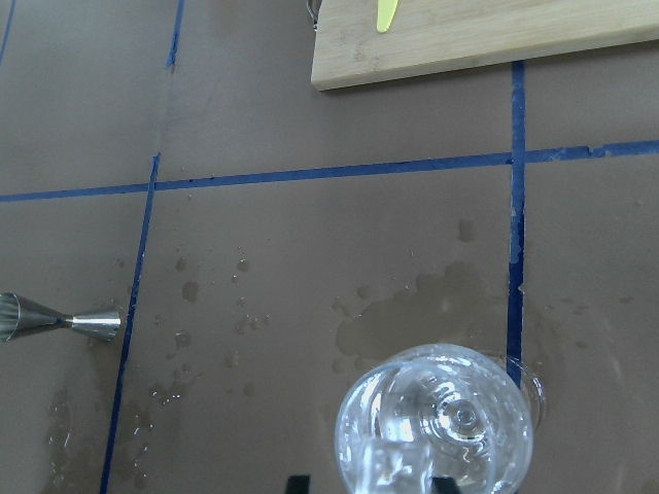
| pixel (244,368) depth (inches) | 17.7 |
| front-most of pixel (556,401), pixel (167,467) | pixel (556,401) |
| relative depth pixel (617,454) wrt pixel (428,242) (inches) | -3.4 |
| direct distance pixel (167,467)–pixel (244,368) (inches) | 5.1 |
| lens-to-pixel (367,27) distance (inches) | 17.5 |
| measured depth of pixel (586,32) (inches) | 14.0 |
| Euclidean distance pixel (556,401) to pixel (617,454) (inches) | 1.8 |
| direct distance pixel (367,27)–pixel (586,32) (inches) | 7.3 |
